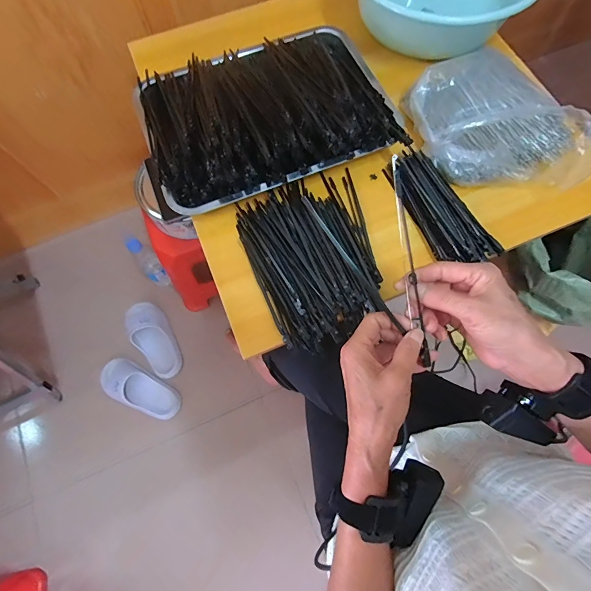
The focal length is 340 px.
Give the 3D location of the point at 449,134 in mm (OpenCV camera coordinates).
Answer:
(212, -222, 468)

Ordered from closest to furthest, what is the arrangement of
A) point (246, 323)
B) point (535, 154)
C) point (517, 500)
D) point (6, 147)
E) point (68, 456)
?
point (517, 500), point (246, 323), point (535, 154), point (6, 147), point (68, 456)

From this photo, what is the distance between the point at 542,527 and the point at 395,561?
136mm

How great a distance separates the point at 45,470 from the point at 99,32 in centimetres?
103.4

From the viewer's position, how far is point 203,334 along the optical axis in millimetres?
939

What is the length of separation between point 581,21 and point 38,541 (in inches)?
87.29

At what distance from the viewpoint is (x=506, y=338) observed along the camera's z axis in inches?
10.63

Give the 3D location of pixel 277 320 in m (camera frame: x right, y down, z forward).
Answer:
(-0.022, 0.030, 0.420)

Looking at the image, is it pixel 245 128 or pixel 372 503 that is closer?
pixel 372 503

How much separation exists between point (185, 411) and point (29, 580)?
0.480 m

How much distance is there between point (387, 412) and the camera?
27.0cm

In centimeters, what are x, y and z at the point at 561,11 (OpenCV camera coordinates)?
(89.1, -95.0, 113.9)

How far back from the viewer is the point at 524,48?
127.8cm

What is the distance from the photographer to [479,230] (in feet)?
1.458

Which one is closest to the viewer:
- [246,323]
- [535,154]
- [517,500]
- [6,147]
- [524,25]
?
[517,500]

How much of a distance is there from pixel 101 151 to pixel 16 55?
26.8 centimetres

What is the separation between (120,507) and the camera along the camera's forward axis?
3.002 feet

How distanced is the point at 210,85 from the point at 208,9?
1.047 ft

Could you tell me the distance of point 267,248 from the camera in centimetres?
44.0

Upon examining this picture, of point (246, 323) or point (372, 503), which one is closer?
point (372, 503)

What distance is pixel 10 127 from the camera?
0.733 meters

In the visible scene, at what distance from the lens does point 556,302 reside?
63.3 cm

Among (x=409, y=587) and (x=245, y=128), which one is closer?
(x=409, y=587)
